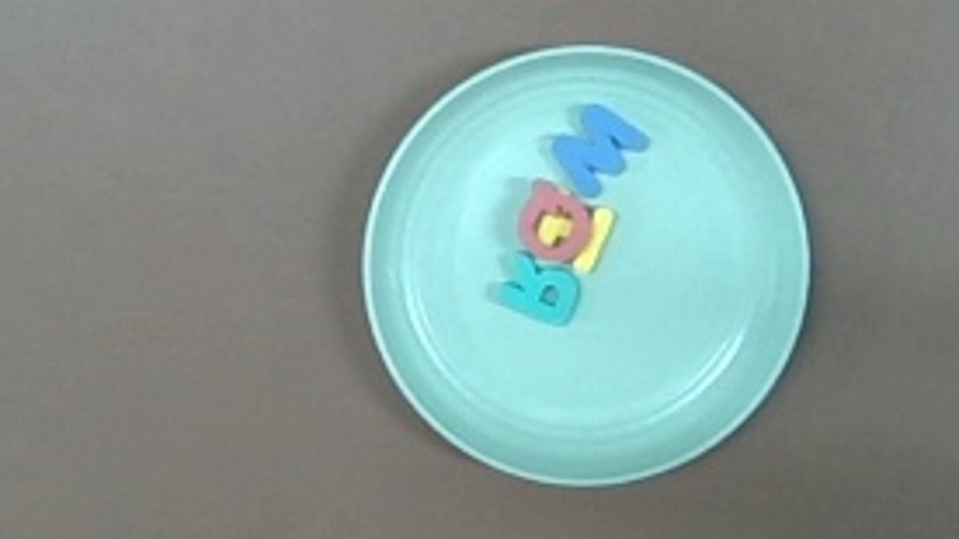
Q1. If the robot picked up the blue letter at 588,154, which way would it have to carry it in the image to reach the mint green plate at 672,346, down or up?
A1. down

Q2. Estimate the width of the mint green plate at 672,346: is it below 13 cm?
A2. no

Q3. left or right: which way must the mint green plate at 672,346 shift to be centred horizontally in the frame?
A3. left

